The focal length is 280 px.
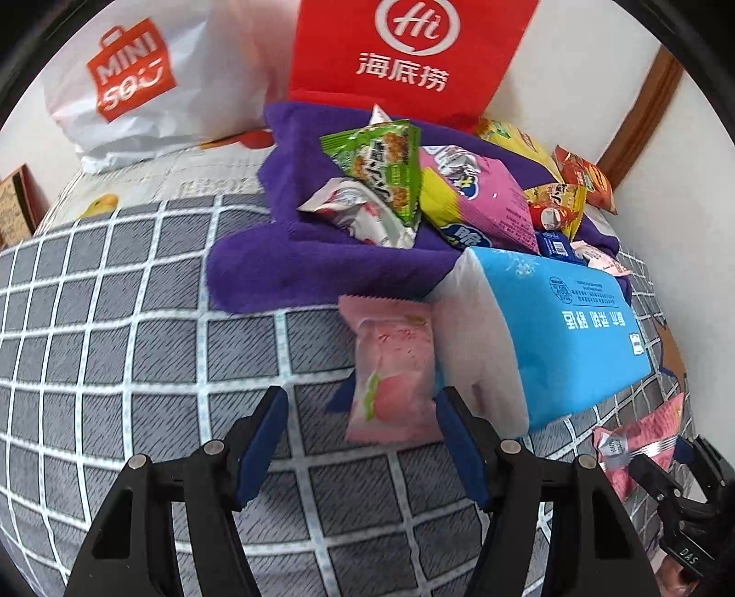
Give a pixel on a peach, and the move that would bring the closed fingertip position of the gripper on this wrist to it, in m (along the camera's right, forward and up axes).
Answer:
(389, 367), offset (0.012, -0.010, 0.014)

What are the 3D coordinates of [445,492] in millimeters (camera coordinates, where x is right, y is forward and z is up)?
(40, 115, -84)

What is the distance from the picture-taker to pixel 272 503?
99 millimetres

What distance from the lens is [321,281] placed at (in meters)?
0.131

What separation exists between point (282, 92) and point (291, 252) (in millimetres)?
272

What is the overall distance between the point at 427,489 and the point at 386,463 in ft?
0.082

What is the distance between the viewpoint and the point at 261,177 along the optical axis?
165mm

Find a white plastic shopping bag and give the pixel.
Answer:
[152,78]

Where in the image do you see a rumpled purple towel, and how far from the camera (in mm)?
(294, 267), 121 mm

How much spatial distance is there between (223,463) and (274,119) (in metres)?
0.264

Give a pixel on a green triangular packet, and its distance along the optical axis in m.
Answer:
(385, 164), 0.149 m

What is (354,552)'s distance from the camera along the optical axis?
9.3 cm

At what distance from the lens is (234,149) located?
0.216 metres

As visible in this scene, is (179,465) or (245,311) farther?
(245,311)

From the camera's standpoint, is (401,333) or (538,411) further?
(401,333)

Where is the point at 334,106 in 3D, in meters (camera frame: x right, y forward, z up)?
(-0.029, 0.220, 0.209)

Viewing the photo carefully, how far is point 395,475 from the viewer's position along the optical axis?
114mm

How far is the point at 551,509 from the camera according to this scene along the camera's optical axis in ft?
0.372

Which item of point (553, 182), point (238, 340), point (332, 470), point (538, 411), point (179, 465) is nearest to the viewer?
point (179, 465)

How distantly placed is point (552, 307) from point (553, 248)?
0.144 metres

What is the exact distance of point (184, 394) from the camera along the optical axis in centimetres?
11.2
